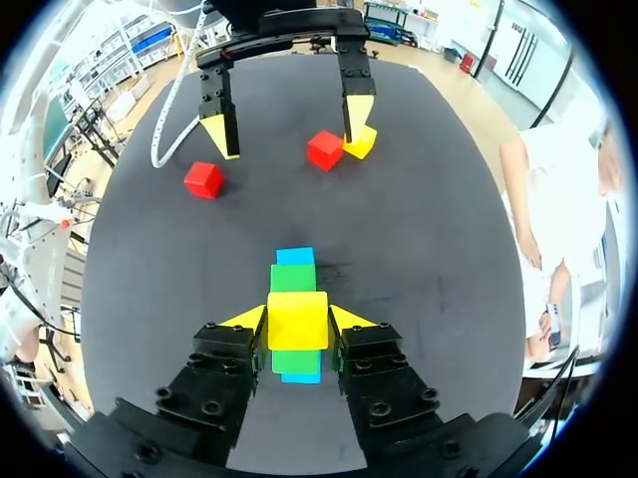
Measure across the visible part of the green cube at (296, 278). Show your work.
Real size ~ 2.9 cm
Opposite edges: (270, 278), (315, 278)
Apparent size = 315 - 270 = 45 px
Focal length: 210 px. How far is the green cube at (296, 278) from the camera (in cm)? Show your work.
Depth = focal length * real size / apparent size = 210 * 2.9 / 45 = 13.5 cm
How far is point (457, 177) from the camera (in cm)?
23.7
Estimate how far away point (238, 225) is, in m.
0.213
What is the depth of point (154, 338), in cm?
16.5
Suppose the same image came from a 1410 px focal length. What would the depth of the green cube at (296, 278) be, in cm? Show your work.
Depth = focal length * real size / apparent size = 1410 * 2.9 / 45 = 90.9 cm
